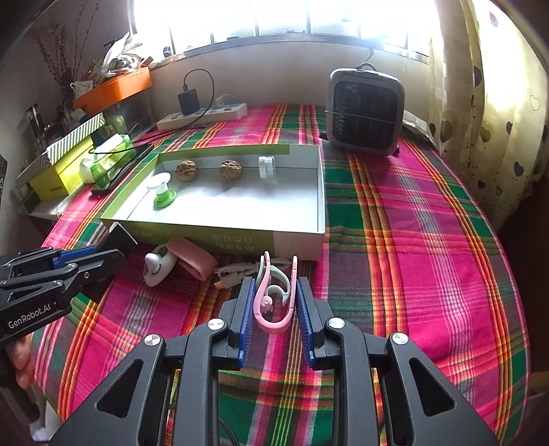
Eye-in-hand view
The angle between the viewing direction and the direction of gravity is 44°.
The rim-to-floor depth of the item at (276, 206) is 3 centimeters.
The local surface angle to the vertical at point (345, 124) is 5°.
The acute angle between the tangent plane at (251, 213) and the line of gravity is 90°.
